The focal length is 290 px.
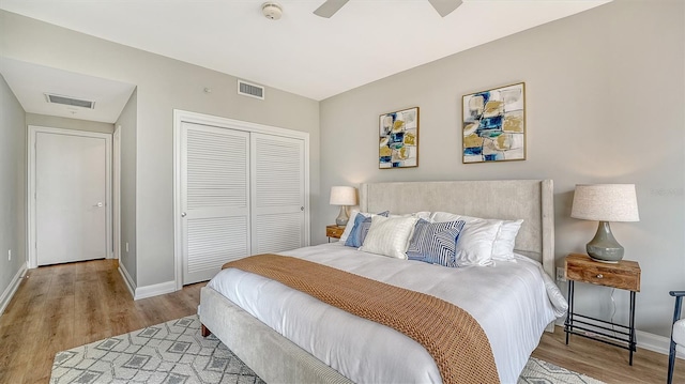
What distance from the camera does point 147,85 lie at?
126 inches

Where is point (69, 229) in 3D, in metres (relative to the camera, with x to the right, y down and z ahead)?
(-4.37, 0.60, 4.70)

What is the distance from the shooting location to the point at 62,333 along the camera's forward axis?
2.45 m

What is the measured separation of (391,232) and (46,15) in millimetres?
3549

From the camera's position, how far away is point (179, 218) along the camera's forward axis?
3.47 meters

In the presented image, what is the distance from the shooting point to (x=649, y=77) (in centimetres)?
219

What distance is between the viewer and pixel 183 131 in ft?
11.5

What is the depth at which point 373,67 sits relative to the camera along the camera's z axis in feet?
11.8

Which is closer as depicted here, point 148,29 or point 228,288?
point 228,288

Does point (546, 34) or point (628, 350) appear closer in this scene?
point (628, 350)

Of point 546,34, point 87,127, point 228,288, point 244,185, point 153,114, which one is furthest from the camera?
point 87,127

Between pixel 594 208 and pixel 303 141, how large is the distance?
3705 mm

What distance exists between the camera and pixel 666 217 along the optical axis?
2.13 metres

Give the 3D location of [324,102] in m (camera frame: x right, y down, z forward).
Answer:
(-0.29, -1.48, 4.84)

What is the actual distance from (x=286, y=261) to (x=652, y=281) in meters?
2.76

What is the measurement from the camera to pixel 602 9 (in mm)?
2357

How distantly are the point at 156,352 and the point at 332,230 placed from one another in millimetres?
2387

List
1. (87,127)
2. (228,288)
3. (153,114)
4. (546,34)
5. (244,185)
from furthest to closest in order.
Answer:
(87,127)
(244,185)
(153,114)
(546,34)
(228,288)

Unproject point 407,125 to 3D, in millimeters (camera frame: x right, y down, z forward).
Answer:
(802, -822, 3643)

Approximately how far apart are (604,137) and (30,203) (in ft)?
23.0

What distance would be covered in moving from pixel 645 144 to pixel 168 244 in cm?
455

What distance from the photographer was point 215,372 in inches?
75.6

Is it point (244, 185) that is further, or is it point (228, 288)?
point (244, 185)
